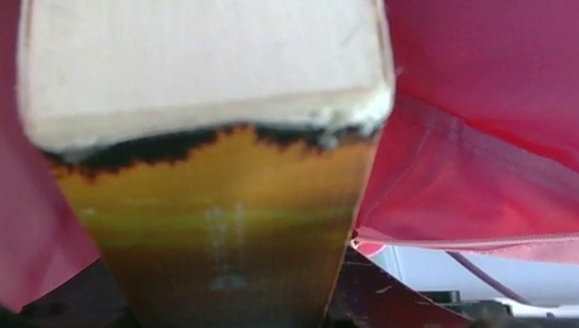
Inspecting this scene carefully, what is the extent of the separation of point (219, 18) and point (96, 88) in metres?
0.011

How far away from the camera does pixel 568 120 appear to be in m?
0.214

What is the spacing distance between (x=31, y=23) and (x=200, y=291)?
0.036m

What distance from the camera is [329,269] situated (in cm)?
6.4

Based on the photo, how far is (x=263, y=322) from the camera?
7.4 cm

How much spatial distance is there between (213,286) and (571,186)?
0.676 ft

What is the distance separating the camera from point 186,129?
0.039 meters

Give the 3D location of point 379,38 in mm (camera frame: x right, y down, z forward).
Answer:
(7, -10, 43)

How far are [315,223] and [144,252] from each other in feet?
0.057

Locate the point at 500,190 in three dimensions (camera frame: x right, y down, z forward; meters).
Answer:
(0.089, 0.011, 0.242)

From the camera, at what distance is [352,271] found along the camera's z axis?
0.307 feet

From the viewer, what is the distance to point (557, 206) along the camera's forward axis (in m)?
0.232

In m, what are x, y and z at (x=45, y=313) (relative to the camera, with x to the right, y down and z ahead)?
(-0.032, 0.020, 0.071)

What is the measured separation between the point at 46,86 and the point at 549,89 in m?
0.208

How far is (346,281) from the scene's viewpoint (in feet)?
0.293

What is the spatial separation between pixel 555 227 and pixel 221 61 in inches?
8.91

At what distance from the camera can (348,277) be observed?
0.091 meters

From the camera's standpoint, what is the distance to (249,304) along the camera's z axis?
68mm
